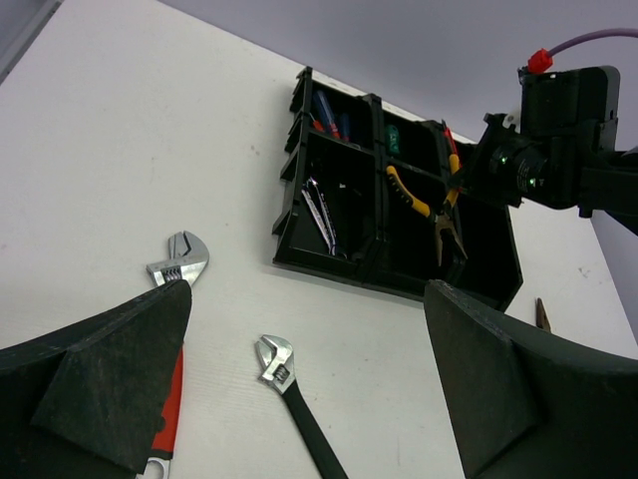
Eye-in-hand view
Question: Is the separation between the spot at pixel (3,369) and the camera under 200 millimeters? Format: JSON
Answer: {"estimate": true}

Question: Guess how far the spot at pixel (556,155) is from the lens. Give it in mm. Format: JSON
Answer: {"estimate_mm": 337}

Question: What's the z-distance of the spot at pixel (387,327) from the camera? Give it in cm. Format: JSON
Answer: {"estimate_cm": 51.6}

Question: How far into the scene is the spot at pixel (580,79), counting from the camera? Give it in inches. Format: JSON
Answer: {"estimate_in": 12.6}

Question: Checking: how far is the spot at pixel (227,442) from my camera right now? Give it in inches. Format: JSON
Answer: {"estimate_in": 14.8}

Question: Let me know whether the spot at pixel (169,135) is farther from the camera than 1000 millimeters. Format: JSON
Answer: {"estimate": false}

